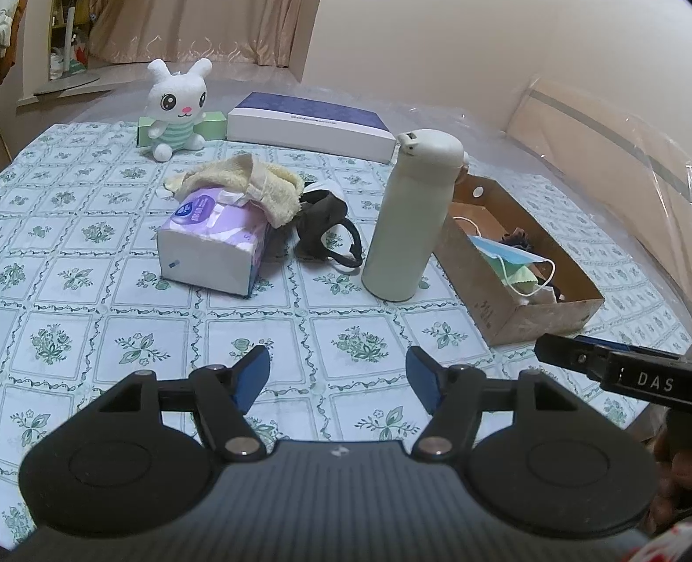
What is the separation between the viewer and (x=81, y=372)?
0.660ft

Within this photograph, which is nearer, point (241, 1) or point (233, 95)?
point (233, 95)

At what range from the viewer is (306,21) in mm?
1207

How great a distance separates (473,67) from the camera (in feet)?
4.390

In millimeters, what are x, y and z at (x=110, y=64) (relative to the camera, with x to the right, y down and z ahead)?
(-1501, -1378, 1342)

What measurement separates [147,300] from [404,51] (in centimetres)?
150.8

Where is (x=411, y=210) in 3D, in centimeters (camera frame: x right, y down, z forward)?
(6.0, -6.6, 29.7)

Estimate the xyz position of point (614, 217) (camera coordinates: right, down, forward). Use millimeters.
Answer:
(1131, -257, 1025)

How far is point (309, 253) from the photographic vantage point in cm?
38.3

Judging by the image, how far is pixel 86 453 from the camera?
4.6cm

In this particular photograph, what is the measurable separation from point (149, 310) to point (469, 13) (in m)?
1.766

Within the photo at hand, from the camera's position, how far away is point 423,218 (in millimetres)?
301

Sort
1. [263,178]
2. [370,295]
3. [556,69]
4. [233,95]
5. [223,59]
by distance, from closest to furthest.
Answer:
[263,178] → [370,295] → [233,95] → [556,69] → [223,59]

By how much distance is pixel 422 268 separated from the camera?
34.8cm

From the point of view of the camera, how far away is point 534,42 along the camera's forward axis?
1246 millimetres

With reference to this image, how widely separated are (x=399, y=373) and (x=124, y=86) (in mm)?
1302

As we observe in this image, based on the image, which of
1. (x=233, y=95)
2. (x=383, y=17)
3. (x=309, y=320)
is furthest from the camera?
(x=383, y=17)

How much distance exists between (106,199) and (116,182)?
0.179ft

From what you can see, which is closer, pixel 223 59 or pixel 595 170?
pixel 595 170

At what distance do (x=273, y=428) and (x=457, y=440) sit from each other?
196 mm

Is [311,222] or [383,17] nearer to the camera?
[311,222]

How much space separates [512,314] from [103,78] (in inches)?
73.74

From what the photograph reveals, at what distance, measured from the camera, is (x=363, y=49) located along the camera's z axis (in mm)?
1192
